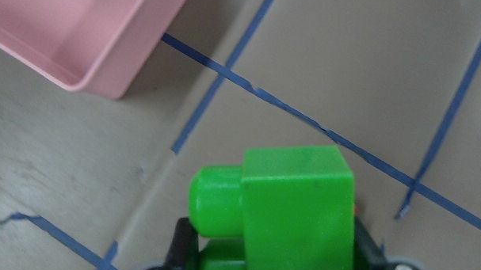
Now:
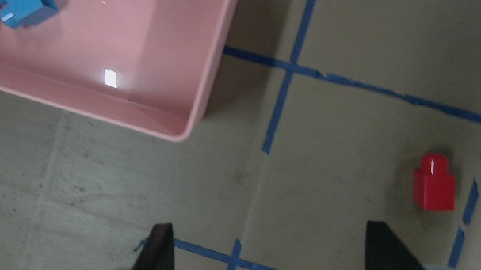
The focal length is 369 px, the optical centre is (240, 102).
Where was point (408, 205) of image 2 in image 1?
hidden
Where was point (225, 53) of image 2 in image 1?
[163, 40]
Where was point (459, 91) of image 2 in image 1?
[384, 142]
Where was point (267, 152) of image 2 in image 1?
[175, 152]
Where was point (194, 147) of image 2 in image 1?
[101, 127]
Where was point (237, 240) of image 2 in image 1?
[115, 242]
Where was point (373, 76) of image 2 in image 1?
[303, 103]
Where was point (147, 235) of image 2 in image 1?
[20, 209]
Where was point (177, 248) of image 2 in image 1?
[46, 233]
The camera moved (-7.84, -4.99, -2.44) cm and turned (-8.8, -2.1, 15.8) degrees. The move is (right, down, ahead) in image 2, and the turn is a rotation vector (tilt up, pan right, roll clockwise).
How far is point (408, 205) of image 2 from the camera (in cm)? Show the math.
Match in image 1: hidden, so can't triangulate
Estimated depth: about 41.7 cm
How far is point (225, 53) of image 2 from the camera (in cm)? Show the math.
Match in image 1: (163, 40)
Lens distortion: small
Corrected for the turn = (163, 40) rotated by (8.8, 2.1, -15.8) degrees = (152, 4)
Parallax in x = 152 - 225 = -73 px
Pixels from centre = 152 - 240 = -88 px
Depth = (focal length * move right - pixels from centre * move ahead) / parallax = (369 * (-7.84) - (-88) * (-2.44)) / (-73) = (-2892.96 - 214.72) / (-73) = -3107.68 / (-73) = 42.6 cm
